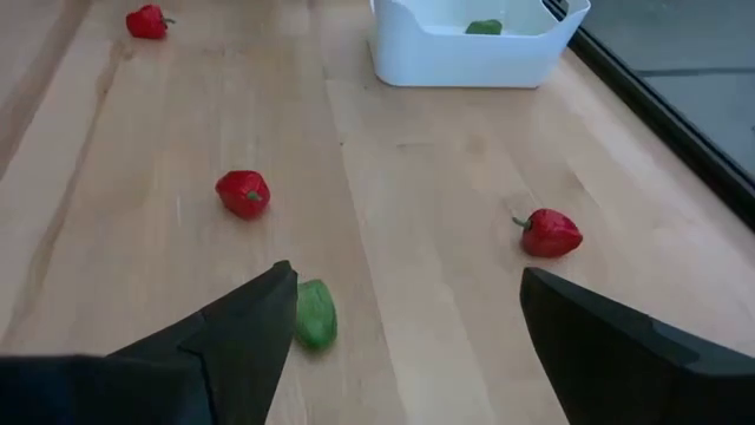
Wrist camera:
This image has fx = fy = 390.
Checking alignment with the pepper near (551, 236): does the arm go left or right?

Right.

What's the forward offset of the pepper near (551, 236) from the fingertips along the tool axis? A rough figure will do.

13 cm.

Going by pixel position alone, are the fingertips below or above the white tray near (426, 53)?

Below.

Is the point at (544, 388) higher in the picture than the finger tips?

No.

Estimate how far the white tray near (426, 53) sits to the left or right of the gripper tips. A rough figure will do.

Right by 3 cm.

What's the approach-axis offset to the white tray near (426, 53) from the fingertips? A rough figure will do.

27 cm.

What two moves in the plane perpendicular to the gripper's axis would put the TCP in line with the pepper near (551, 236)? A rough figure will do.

Right by 10 cm, down by 4 cm.

